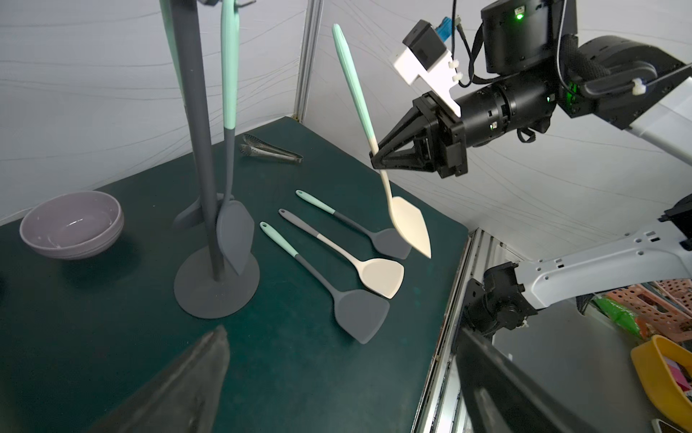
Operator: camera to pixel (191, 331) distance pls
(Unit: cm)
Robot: 37.5 centimeters
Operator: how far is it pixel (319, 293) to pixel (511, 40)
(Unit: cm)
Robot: 44.0 centimeters
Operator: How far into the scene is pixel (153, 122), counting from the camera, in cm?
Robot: 53.3 centimeters
